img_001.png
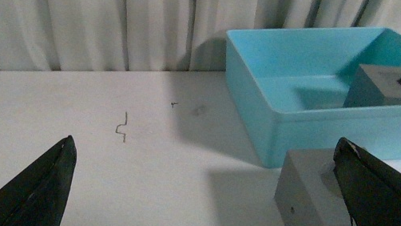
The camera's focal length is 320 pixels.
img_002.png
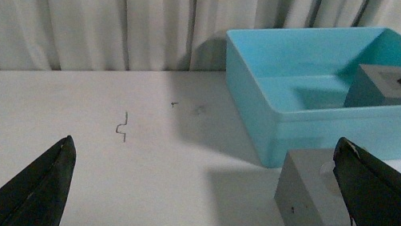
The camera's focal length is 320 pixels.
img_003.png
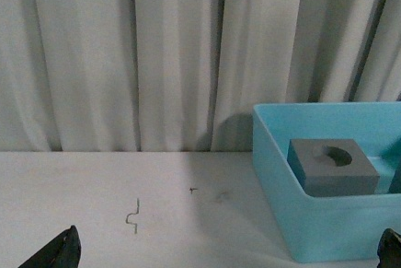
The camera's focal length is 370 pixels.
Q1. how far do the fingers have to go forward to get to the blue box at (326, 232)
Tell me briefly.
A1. Roughly 228 mm ahead of the tips.

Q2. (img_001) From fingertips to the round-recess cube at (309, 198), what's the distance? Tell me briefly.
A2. 247 mm, roughly.

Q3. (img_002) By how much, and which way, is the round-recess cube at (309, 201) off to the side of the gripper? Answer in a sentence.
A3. My estimate is 123 mm right.

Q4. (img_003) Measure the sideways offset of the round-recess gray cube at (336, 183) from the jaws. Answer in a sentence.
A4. I'd say 164 mm right.

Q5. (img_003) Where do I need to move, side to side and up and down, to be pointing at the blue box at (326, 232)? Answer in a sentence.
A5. Shift 144 mm right and 204 mm down.

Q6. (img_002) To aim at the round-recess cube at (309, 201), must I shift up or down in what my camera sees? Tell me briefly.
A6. Down, toward the round-recess cube at (309, 201).

